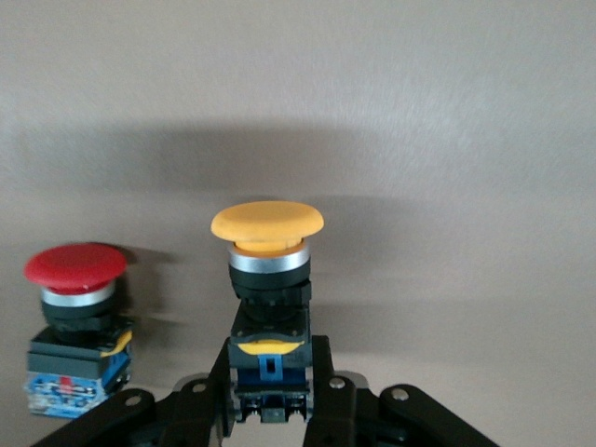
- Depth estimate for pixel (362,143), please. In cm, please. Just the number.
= 16.4
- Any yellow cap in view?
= Yes
